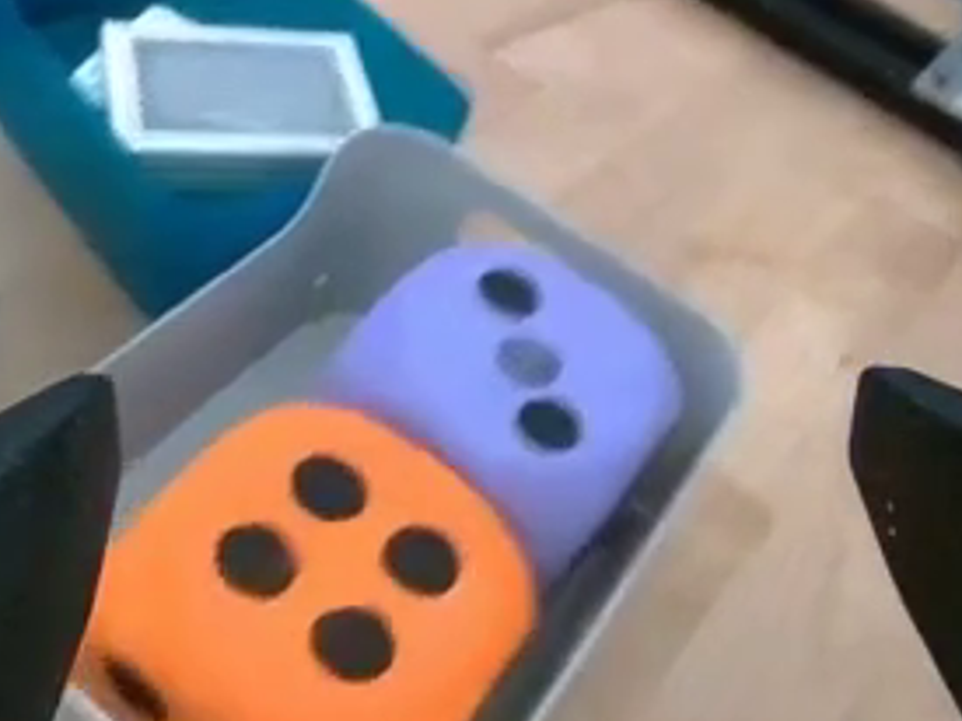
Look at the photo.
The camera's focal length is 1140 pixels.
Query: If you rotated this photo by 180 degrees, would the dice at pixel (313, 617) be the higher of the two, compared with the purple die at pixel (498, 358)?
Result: Yes
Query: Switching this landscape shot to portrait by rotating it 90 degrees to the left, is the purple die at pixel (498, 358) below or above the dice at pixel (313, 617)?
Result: Above
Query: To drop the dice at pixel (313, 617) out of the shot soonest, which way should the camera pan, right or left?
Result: Right
